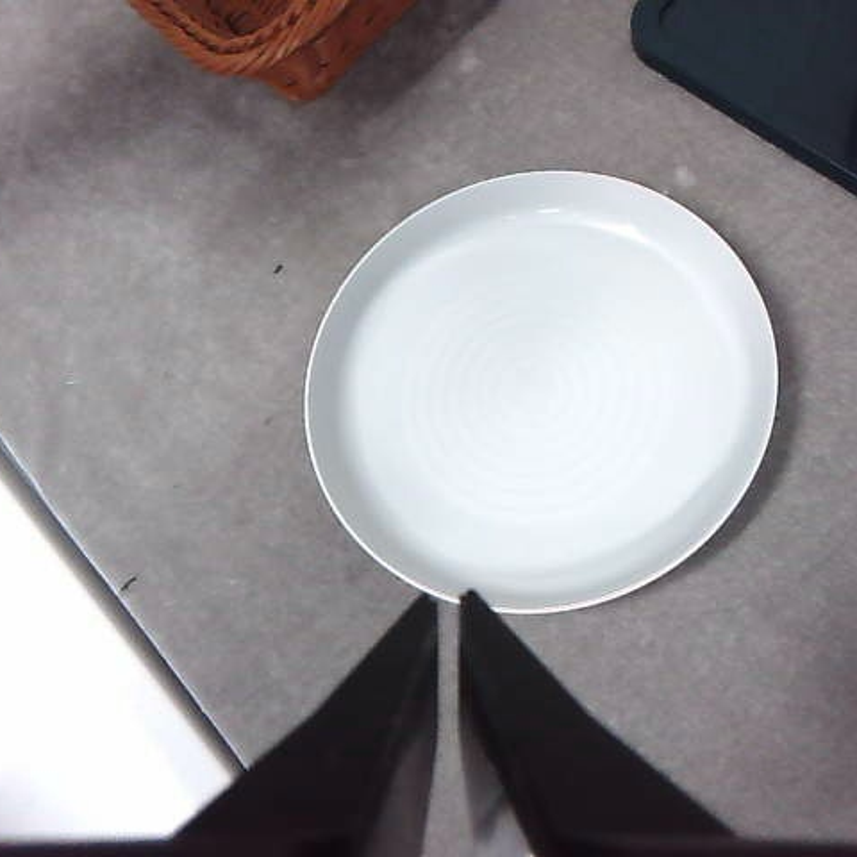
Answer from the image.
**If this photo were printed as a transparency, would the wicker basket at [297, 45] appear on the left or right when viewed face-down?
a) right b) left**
a

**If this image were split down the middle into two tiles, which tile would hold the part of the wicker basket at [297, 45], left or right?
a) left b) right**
a

